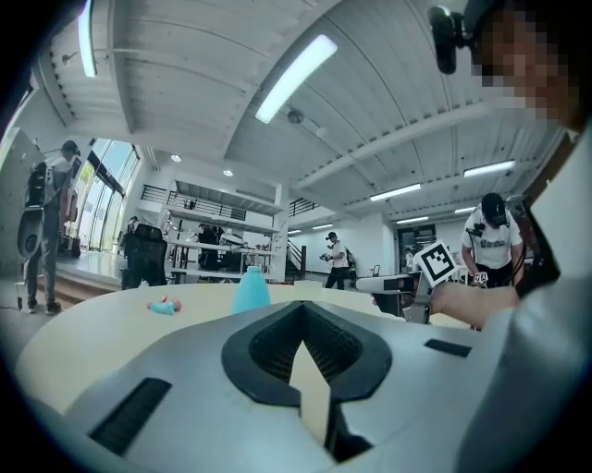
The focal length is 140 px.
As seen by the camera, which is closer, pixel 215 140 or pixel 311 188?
pixel 215 140

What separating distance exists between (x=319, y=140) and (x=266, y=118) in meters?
1.060

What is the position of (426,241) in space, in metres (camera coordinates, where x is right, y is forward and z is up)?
(5.220, 4.486, -0.291)

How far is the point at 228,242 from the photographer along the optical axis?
2.057 m

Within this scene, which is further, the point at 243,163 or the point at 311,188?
the point at 311,188

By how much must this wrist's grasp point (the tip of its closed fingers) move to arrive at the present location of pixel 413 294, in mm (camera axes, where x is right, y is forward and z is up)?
(210, 100, -61)

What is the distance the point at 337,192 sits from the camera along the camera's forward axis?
12.529 feet

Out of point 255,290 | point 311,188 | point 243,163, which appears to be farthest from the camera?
point 311,188

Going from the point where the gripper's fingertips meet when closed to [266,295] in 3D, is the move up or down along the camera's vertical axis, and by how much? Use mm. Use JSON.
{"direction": "down", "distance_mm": 48}

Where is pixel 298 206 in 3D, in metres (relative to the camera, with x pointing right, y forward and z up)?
(-0.002, 5.774, 1.179)

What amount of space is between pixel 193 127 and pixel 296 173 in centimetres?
227.5

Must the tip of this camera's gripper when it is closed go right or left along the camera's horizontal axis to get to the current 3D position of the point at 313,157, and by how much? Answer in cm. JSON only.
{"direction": "right", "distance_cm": 28.3}

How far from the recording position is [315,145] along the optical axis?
2.219 meters

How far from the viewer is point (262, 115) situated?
52.69 inches

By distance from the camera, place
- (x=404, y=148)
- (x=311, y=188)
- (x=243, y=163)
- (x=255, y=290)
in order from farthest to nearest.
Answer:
(x=311, y=188), (x=243, y=163), (x=404, y=148), (x=255, y=290)

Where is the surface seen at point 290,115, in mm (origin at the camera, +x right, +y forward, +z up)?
(-87, 1335, 1385)

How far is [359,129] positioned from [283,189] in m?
1.966

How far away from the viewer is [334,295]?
2.095 ft

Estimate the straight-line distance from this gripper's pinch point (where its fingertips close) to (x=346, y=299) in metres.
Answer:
0.530

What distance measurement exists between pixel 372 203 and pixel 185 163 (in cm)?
785.6

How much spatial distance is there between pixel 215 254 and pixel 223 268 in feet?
1.099

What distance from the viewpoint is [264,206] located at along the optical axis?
251.5cm

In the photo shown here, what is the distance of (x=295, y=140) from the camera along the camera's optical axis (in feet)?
7.040

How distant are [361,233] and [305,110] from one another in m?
4.363

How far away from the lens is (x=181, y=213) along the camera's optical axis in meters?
1.680

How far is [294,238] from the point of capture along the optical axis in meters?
6.552
